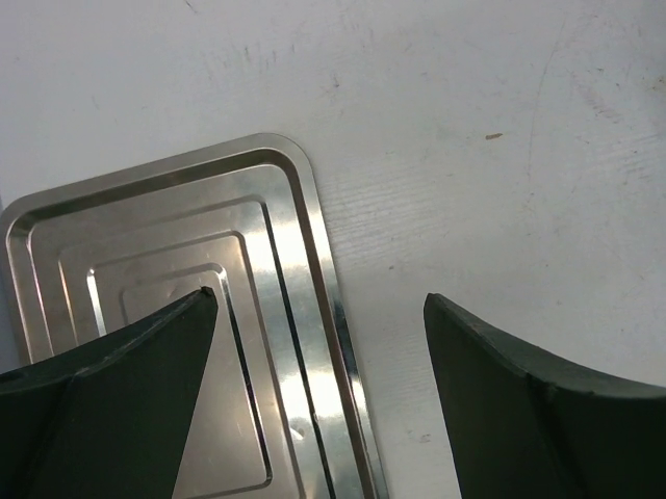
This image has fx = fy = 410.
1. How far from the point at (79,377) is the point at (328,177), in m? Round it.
0.25 metres
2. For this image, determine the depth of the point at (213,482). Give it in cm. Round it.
31 centimetres
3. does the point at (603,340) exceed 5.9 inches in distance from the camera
Yes
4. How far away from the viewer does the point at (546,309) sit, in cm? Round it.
30 centimetres
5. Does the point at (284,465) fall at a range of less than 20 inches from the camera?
Yes
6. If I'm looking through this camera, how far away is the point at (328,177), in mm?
309 millimetres
